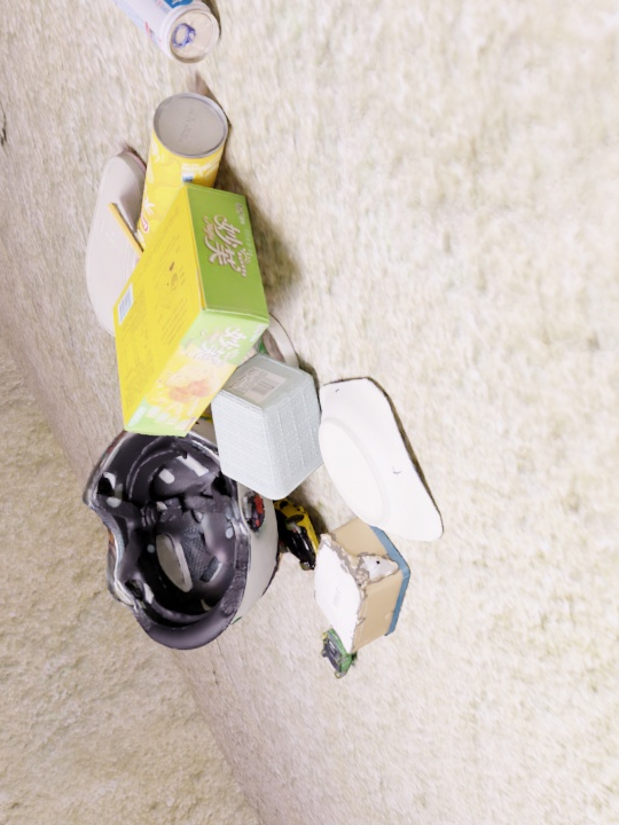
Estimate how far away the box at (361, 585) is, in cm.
112.0
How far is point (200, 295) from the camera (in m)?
0.989
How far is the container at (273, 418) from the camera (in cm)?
106.8
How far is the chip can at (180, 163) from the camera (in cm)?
104.9
